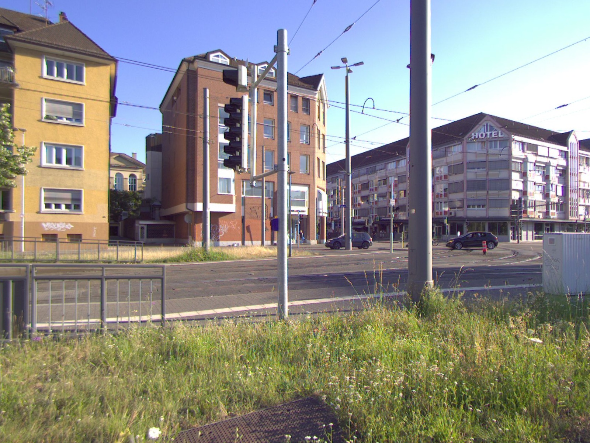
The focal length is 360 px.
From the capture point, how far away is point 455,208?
200 feet

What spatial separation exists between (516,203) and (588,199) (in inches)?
1144

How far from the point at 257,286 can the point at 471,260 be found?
38.2ft

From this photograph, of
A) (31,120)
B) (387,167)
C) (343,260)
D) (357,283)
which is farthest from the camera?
(387,167)

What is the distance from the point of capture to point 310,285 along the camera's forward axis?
8.77m

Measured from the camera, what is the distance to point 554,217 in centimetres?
6265

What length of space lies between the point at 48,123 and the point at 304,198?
77.7 ft

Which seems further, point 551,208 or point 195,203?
point 551,208

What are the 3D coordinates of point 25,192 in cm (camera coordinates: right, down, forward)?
(-2009, -205, 2764)

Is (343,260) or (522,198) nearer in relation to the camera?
(343,260)

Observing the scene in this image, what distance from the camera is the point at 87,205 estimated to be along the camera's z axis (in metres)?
29.5

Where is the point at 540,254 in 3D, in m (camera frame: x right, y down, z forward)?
(4.58, 0.59, 6.65)

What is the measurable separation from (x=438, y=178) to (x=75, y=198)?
182ft

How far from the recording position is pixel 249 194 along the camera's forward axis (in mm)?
37827

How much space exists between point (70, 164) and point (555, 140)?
75.4 meters

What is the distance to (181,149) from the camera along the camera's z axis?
35.2 meters

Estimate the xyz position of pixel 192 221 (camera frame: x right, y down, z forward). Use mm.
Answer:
(-9744, 17, 34880)

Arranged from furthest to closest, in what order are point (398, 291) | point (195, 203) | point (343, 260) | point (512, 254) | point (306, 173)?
point (306, 173)
point (195, 203)
point (512, 254)
point (343, 260)
point (398, 291)

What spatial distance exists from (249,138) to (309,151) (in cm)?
3452

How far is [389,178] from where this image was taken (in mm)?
76494

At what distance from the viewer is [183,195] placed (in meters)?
34.5

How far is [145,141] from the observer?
74.9 m

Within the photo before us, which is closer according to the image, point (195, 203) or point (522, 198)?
point (195, 203)
